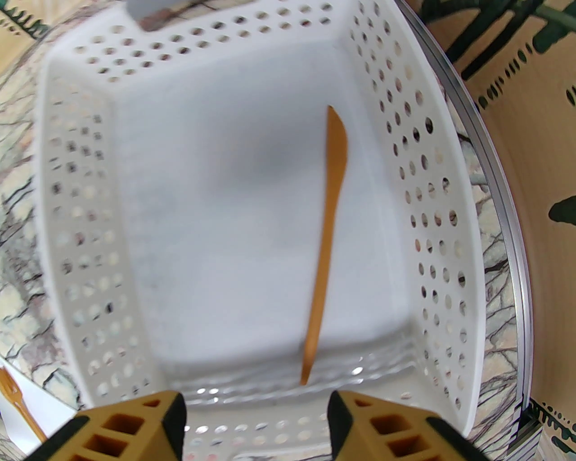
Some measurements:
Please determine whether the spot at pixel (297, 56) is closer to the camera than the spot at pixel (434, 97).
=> Nope.
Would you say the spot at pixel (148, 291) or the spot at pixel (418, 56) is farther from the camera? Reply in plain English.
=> That's the spot at pixel (148, 291).
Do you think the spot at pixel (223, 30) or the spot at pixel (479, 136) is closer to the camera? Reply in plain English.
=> Going with the spot at pixel (223, 30).
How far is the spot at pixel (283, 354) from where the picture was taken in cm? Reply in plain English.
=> Roughly 19.5 cm from the viewpoint.
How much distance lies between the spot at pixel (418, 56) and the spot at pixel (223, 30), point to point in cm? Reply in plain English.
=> 12.7 cm or so.
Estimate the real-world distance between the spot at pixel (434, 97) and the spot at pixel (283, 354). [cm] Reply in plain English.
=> Straight line: 18.0 cm.
